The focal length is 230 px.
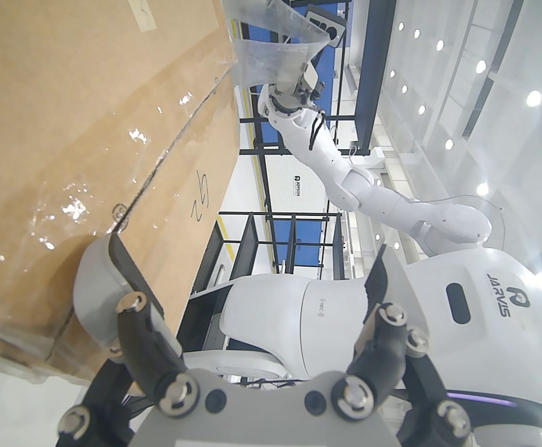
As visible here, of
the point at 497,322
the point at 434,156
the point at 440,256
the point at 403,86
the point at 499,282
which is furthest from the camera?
the point at 403,86

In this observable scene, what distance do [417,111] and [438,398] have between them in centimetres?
635.9

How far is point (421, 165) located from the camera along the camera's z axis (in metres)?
4.810

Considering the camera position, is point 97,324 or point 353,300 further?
point 353,300

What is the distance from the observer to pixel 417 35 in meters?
4.758

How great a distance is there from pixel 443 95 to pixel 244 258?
5.241 meters

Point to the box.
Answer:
[90,122]

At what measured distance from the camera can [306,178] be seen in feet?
11.699

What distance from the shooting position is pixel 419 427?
6.1cm

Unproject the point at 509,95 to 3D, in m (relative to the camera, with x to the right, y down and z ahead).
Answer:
(3.809, -2.057, 3.567)

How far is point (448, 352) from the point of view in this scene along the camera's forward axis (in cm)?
32.1

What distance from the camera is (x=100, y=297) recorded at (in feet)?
0.253

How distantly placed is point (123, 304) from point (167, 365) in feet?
0.087

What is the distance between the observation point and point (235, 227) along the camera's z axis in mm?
2661

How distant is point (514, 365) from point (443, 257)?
0.645ft

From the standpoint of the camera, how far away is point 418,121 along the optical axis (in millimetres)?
5044

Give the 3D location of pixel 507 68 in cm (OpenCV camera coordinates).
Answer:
(378.7, -250.1, 354.3)

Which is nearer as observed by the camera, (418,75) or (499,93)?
(499,93)
